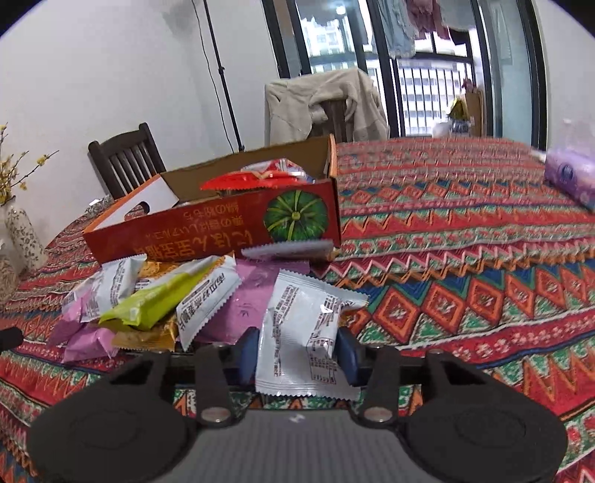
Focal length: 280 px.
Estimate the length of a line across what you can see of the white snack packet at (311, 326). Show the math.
True size ≈ 6.1 cm
Endpoints: (306, 395), (316, 279)
Apparent size = sqrt((316 - 306)^2 + (395 - 279)^2) = 116 px
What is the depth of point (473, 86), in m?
2.535
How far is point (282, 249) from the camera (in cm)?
23.6
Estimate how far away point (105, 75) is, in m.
0.727
